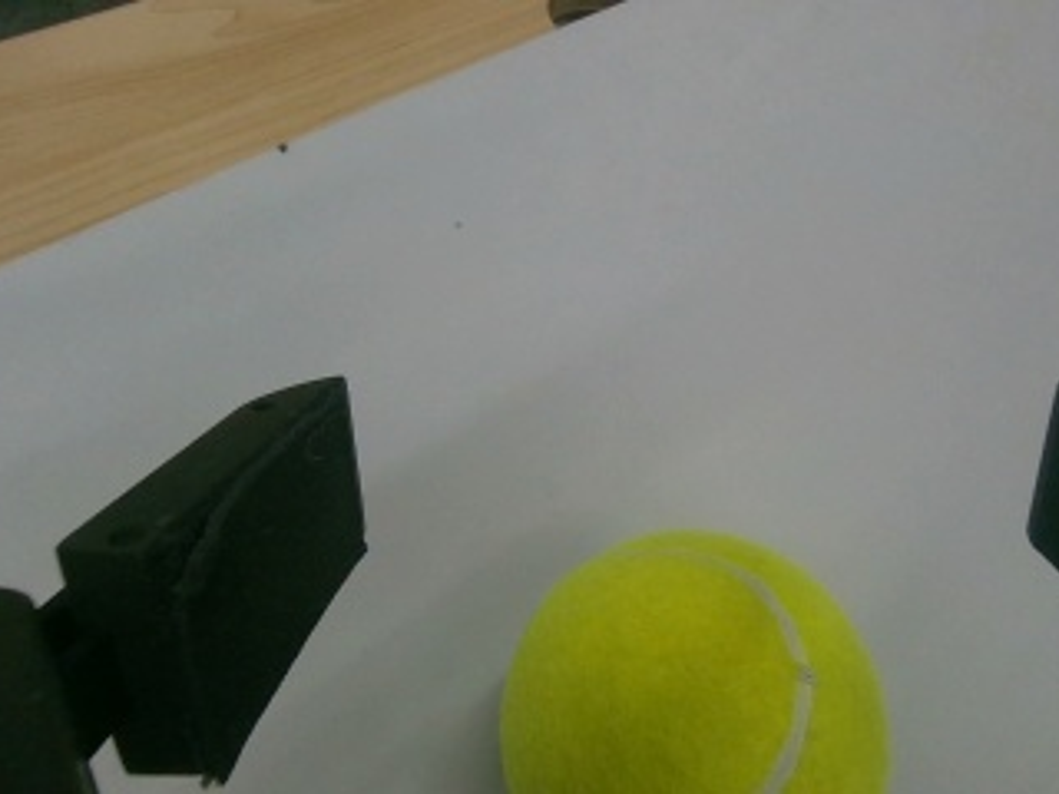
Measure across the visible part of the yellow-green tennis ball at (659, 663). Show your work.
Real size ≈ 5.7 cm
Endpoints: (514, 663), (868, 663)
Size in the image = 868 − 514 = 354 px
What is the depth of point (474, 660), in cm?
15.9
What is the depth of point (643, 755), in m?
0.098
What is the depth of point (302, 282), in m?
0.191
